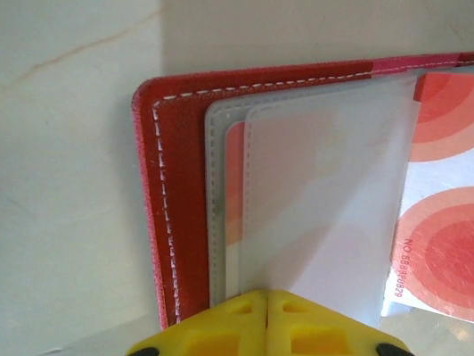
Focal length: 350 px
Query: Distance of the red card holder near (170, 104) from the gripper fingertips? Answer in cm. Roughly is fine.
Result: 6
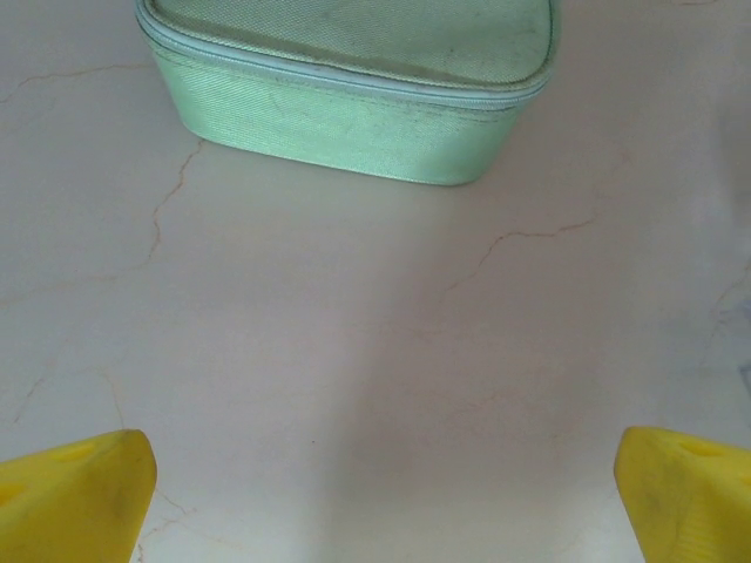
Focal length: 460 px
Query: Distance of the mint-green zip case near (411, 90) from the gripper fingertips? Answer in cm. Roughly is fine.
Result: 19
